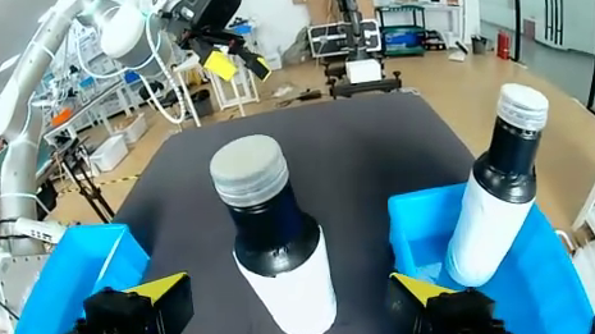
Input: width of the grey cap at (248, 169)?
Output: Close to 3.8 cm.
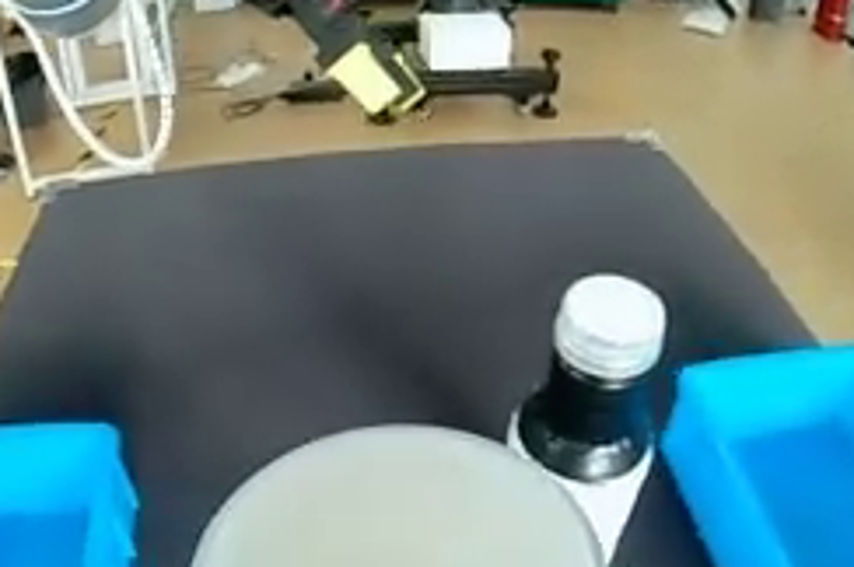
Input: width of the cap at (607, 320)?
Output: Close to 4.0 cm.
